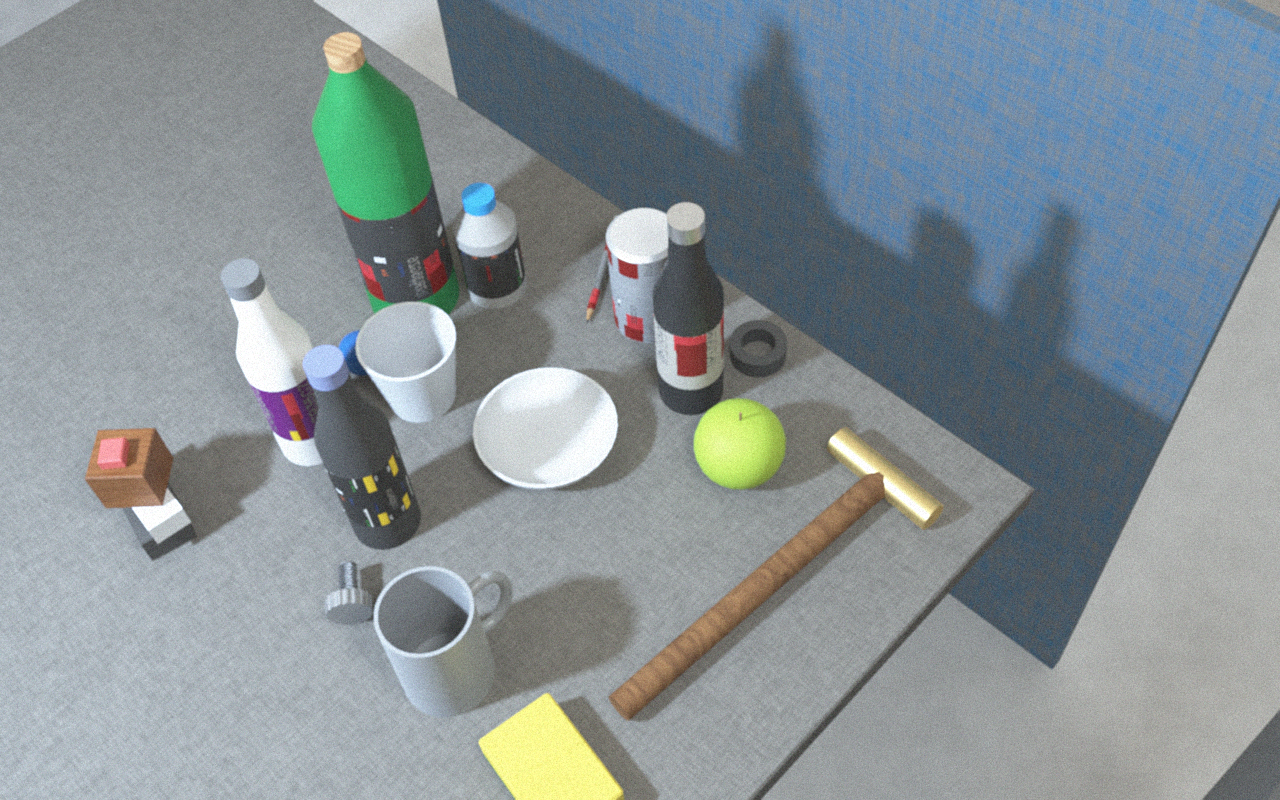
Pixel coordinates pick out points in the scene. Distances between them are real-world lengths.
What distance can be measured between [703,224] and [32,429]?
66.8 cm

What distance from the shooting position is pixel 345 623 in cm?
111.6

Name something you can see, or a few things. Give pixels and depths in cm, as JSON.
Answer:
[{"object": "mug", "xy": [431, 624], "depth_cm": 108.9}, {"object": "bottle", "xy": [489, 248], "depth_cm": 124.0}]

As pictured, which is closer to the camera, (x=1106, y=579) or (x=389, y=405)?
(x=389, y=405)

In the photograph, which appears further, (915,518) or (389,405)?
(389,405)

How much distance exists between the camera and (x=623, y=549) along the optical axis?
1148 millimetres

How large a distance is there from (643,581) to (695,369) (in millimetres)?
189

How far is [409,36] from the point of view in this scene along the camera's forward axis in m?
2.94

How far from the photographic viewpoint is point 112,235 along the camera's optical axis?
1392 mm

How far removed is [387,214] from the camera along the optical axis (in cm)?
116.9

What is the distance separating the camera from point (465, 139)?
1449 mm

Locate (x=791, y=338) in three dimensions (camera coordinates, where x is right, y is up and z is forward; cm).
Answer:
(14.3, 5.8, 127.0)

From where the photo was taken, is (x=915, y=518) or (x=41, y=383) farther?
(x=41, y=383)

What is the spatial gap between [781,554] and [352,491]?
35.3cm

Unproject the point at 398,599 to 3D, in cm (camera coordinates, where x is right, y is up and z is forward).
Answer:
(-18.5, -15.3, 103.2)

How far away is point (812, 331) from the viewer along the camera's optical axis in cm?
190.1

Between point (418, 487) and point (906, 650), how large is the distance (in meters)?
1.09

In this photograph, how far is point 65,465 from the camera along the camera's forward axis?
1.23 meters
